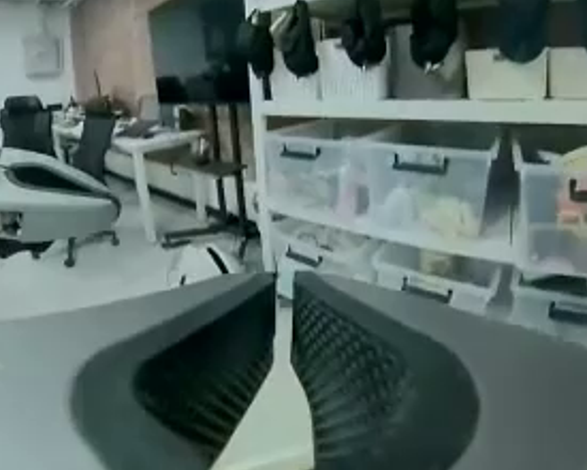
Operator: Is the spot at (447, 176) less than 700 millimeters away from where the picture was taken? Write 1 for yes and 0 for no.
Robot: 0
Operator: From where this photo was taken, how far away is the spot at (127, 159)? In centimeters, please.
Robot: 363.9
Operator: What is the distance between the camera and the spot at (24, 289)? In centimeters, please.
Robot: 178.0
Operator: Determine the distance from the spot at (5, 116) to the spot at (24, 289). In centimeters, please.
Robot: 205.8
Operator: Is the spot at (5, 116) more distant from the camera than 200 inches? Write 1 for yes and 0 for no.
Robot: 0
